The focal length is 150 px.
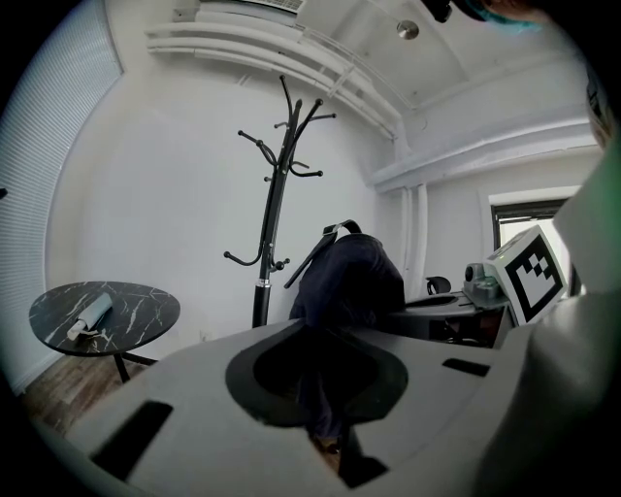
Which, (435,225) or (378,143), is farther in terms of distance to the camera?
(378,143)

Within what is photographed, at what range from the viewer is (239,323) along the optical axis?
0.948 meters

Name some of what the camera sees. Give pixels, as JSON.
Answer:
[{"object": "backpack", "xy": [349, 282]}]

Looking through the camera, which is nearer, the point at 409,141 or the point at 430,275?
the point at 430,275

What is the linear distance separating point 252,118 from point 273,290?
1479mm

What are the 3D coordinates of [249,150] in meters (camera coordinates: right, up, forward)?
(-0.485, 0.768, 0.993)

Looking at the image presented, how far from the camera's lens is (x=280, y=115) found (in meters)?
1.101

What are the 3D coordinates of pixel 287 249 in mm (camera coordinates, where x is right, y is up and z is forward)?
(-181, -21, 1134)

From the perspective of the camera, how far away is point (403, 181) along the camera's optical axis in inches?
53.13

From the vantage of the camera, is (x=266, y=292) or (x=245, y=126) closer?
(x=266, y=292)

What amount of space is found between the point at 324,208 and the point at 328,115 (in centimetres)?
82.0

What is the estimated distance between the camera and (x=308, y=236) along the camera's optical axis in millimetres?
1216

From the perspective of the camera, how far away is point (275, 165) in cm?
43.6

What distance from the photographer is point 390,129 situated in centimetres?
144.1

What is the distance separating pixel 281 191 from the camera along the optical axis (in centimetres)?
46.0

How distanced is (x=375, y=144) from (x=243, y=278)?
2.241 meters

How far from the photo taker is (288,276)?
113.5 cm

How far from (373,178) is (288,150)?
1.414m
